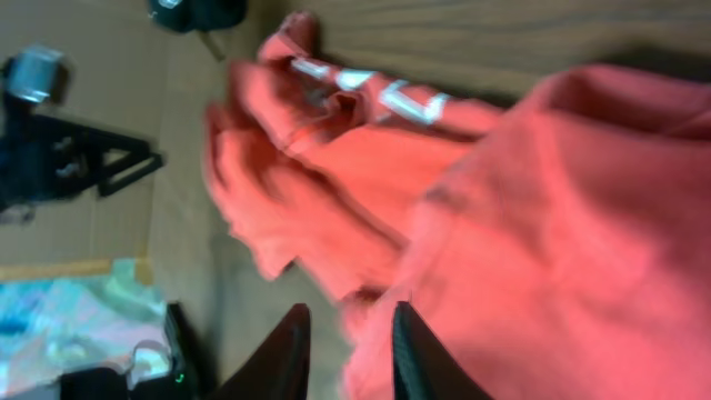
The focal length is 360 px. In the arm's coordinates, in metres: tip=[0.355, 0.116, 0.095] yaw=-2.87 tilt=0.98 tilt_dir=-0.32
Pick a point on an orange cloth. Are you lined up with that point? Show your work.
Orange cloth: pixel (544, 253)
Where the gripper would land if lowered vertically: (521, 288)
Error right in the image: about 0.010 m
Error up in the image: about 0.016 m
Image right, in the arm's axes = (cos(yaw), sin(yaw)) = (cos(-2.87), sin(-2.87)) = (-0.963, -0.268)
Image up, in the arm's axes = (-sin(yaw), cos(yaw)) = (0.268, -0.963)
Move = error right * image right + error up * image up = 0.010 * (-0.963, -0.268) + 0.016 * (0.268, -0.963) = (-0.005, -0.018) m
Goal = tip + move = (0.355, 0.116) + (-0.005, -0.018) = (0.350, 0.098) m
Distance to move = sqrt((-0.005)^2 + (-0.018)^2) = 0.019 m
Lined up (within 0.02 m)? 0.019 < 0.02, so yes
